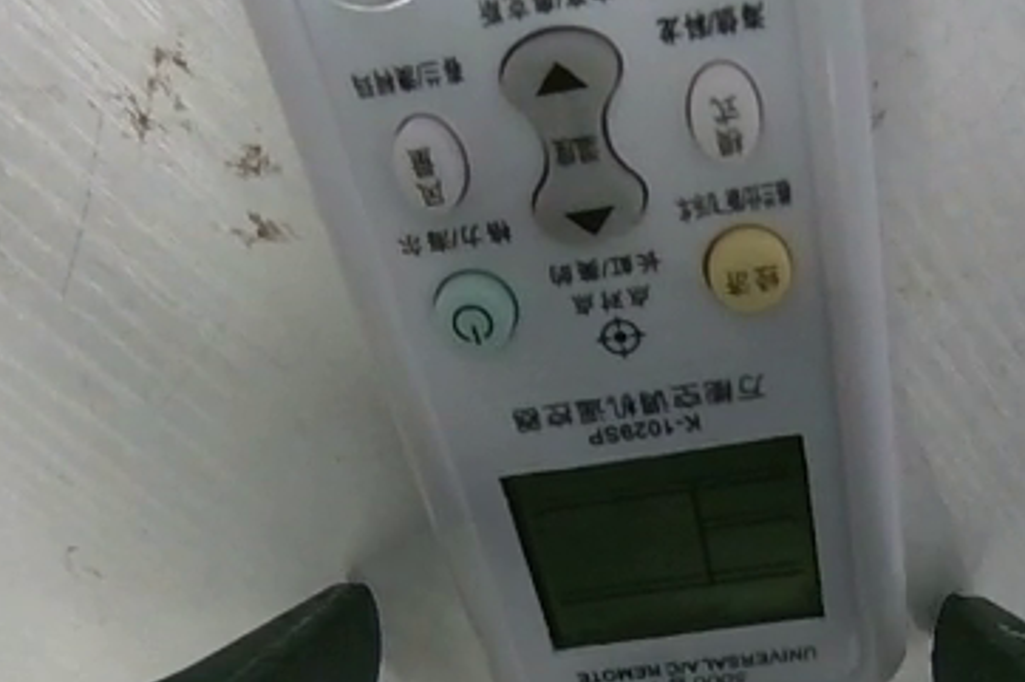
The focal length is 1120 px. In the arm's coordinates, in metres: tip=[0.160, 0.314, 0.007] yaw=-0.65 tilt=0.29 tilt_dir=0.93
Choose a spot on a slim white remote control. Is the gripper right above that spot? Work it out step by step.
Slim white remote control: at (556, 26)
Spot straight below the gripper: (651, 617)
Gap right in the image ≈ -0.007 m
Gap up in the image ≈ 0.079 m
Image right, in the arm's axes = (cos(yaw), sin(yaw)) = (cos(-0.65), sin(-0.65)) = (0.796, -0.605)
Image up, in the arm's axes = (-sin(yaw), cos(yaw)) = (0.605, 0.796)
Move = gap right × image right + gap up × image up = -0.007 × (0.796, -0.605) + 0.079 × (0.605, 0.796) = (0.042, 0.067) m
Target = tip + move = (0.160, 0.314) + (0.042, 0.067) = (0.202, 0.381) m
Length of the move = √(0.042² + 0.067²) = 0.079 m
Lined up (within 0.02 m)? 0.079 ≥ 0.02, so no
